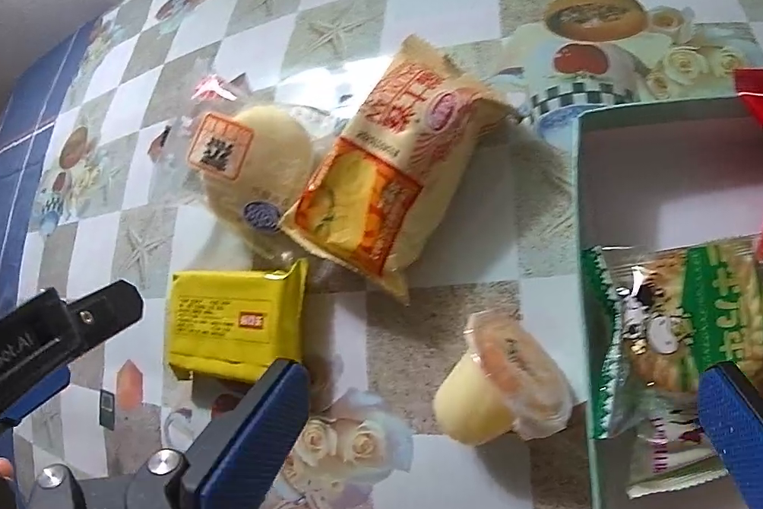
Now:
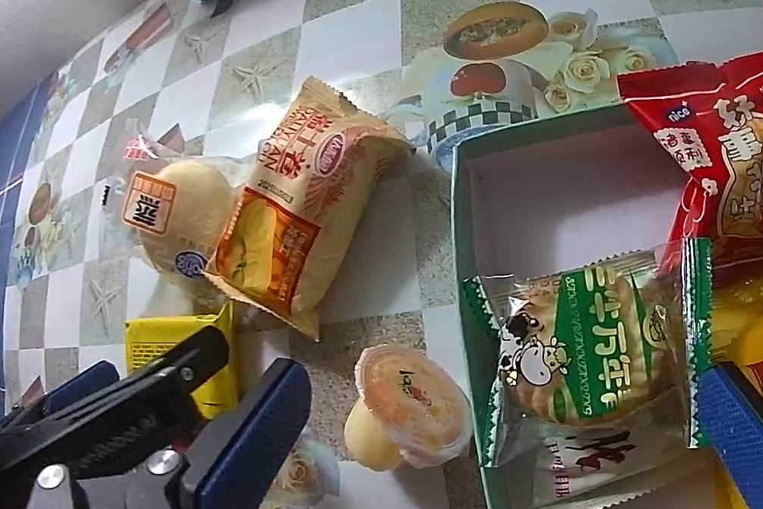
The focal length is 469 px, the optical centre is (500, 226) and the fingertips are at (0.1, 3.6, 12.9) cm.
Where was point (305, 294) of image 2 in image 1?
[400, 254]
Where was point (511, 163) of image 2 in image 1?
[620, 142]
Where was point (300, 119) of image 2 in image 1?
[406, 73]
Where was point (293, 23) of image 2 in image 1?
out of view
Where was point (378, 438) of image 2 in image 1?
[483, 407]
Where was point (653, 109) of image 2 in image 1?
out of view
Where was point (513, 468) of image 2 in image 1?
[618, 440]
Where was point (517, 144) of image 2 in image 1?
[635, 122]
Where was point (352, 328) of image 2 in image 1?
[441, 294]
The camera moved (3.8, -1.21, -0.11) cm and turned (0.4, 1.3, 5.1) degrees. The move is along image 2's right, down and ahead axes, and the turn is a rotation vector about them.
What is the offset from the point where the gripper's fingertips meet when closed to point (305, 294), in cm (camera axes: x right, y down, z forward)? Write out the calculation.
Match in image 1: (400, 254)
Lens distortion: too large to triangulate
Depth by eye ≈ 17.7 cm
Right of the camera ≈ -7.9 cm
Down from the camera ≈ 2.8 cm
Offset = (right, down, depth) - fingertips = (-7.9, 2.8, 17.7) - (0.1, 3.6, 12.9) = (-8.0, -0.8, 4.8) cm
Would closing now pinch that exact spot? no
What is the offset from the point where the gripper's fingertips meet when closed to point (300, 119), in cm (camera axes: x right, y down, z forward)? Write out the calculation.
Match in image 1: (406, 73)
Lens distortion: too large to triangulate
Depth by eye ≈ 18.7 cm
Right of the camera ≈ -8.7 cm
Down from the camera ≈ -4.7 cm
Offset = (right, down, depth) - fingertips = (-8.7, -4.7, 18.7) - (0.1, 3.6, 12.9) = (-8.8, -8.3, 5.8) cm
Would closing now pinch that exact spot? no
